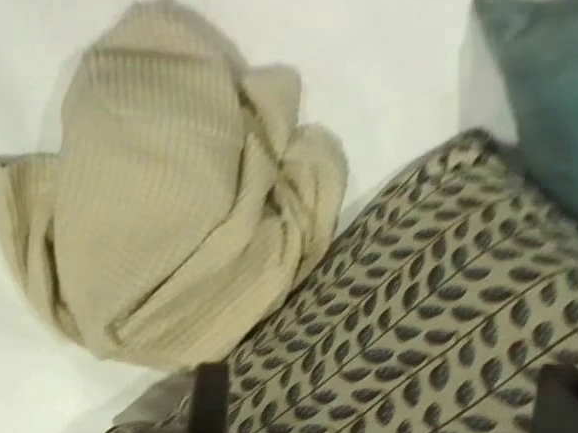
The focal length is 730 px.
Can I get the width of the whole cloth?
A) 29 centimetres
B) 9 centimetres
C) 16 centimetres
A) 29 centimetres
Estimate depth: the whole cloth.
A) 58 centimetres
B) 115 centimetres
A) 58 centimetres
